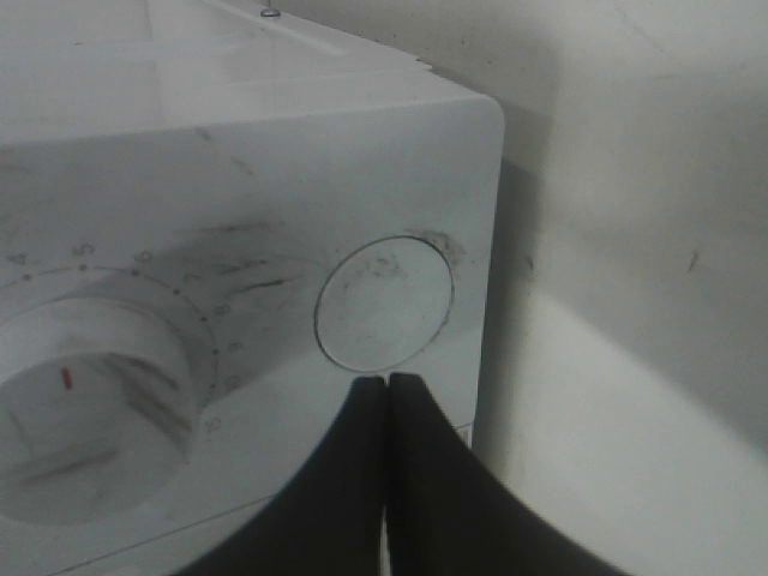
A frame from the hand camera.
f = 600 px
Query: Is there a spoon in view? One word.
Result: No
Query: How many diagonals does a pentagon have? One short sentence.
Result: A pentagon has five diagonals.
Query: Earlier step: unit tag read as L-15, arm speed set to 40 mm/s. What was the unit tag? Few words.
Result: L-15
Query: Do you know how wide the round button at x=384, y=304 is?
Result: About 35 mm, judging by the image.
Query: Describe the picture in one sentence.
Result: A scuffed white appliance with a numbered knob and a flat round panel sits on a pale surface, with a dark gripper at the bottom edge.
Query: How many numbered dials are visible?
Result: One dial
